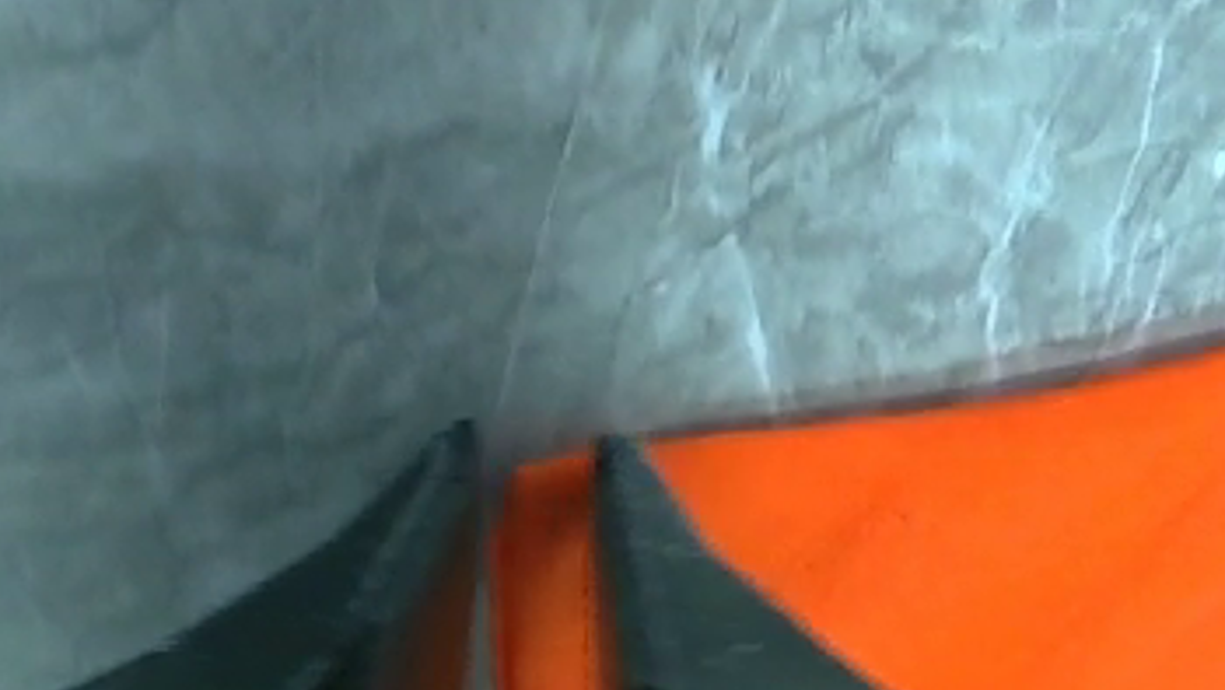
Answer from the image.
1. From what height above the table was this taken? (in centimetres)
about 13.4 cm
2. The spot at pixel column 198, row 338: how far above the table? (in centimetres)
about 0.0 cm
